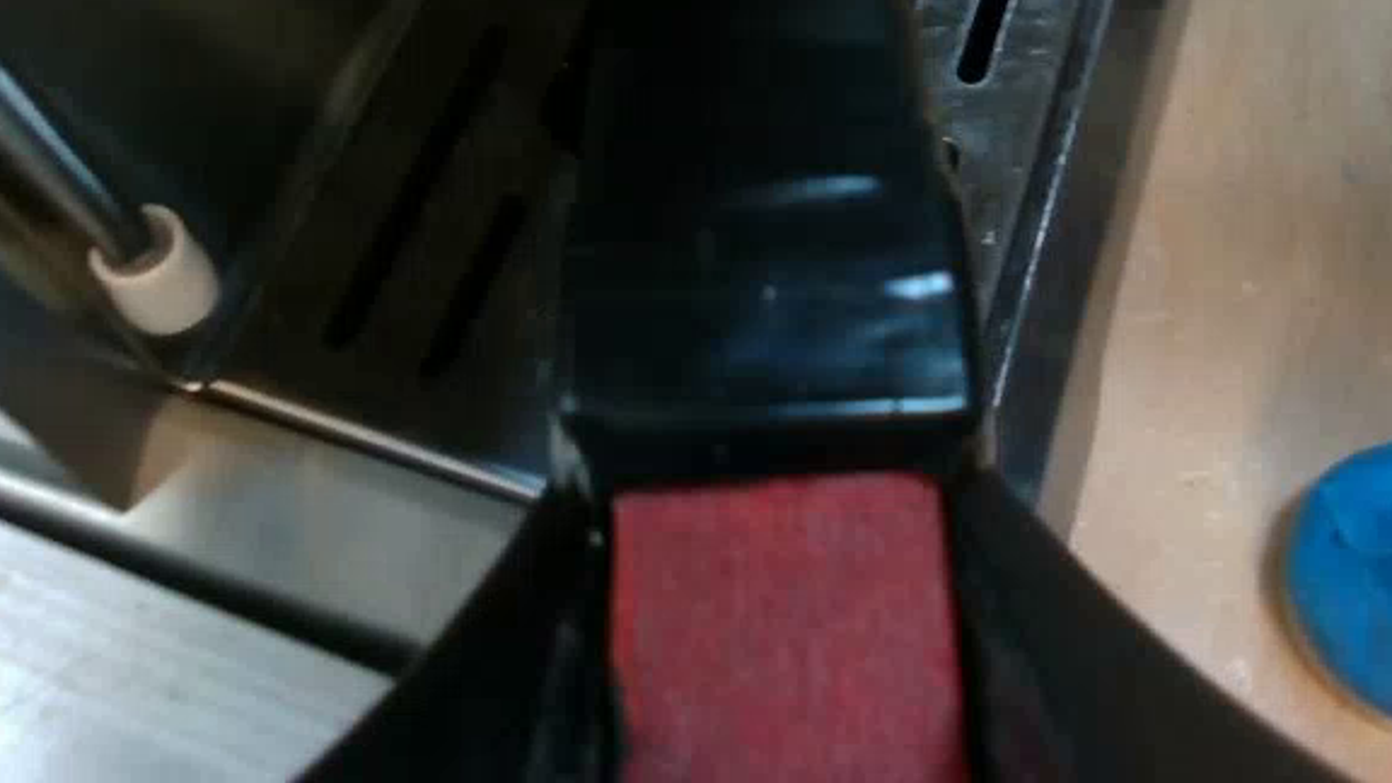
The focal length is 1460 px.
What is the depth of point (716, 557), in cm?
8.5
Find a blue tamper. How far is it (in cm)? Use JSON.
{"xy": [1383, 576], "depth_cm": 24.3}
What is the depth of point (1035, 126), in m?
0.24
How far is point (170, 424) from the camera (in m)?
0.22
